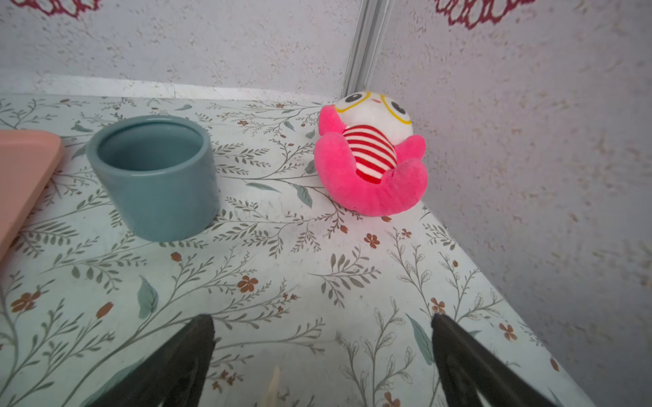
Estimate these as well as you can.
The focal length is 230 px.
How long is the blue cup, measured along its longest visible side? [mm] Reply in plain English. Probably 98 mm.
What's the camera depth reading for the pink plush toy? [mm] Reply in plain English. 228 mm from the camera.
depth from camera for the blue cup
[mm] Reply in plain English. Looks like 153 mm.
